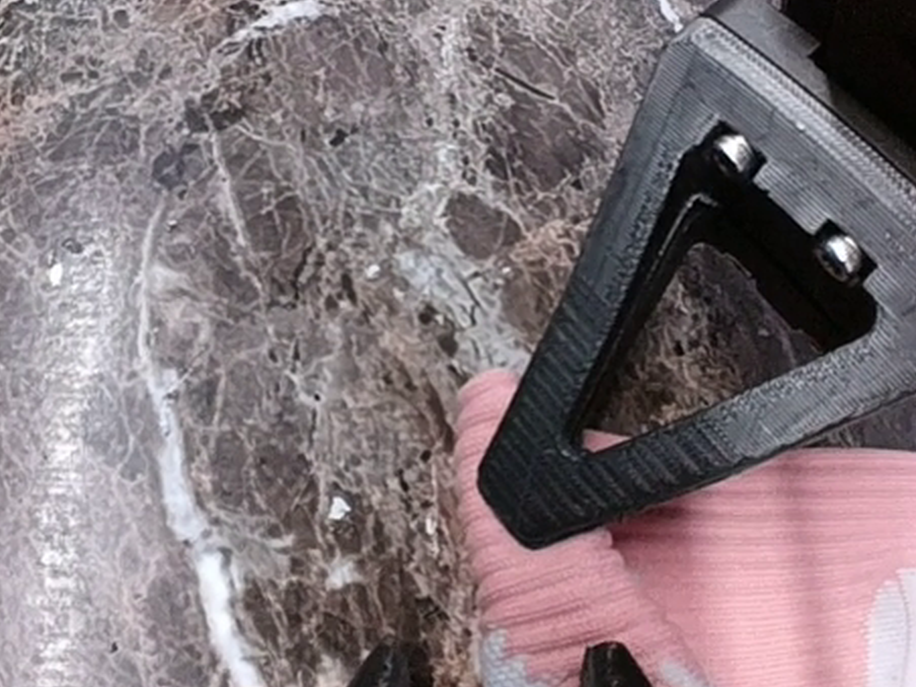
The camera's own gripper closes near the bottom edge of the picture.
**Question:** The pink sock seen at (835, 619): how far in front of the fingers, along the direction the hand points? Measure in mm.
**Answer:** 19 millimeters

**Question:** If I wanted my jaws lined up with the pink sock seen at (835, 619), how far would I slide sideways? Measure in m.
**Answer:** right: 0.066 meters

